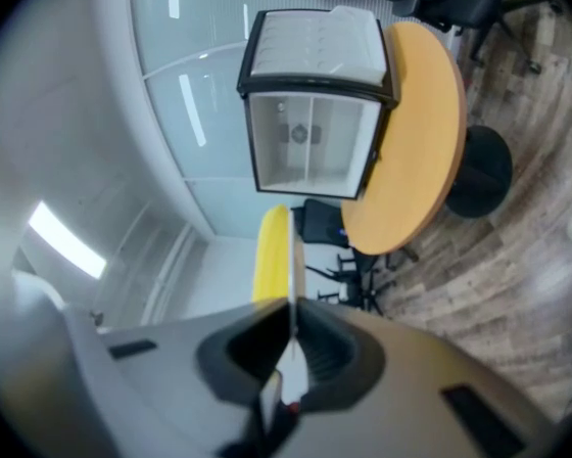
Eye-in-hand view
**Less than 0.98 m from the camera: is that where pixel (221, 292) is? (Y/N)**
N

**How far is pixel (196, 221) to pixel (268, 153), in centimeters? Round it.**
201

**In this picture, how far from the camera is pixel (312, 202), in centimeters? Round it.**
147

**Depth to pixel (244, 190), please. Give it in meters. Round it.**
1.57

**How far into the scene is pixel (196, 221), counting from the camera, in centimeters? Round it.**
216

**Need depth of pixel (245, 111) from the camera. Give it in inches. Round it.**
17

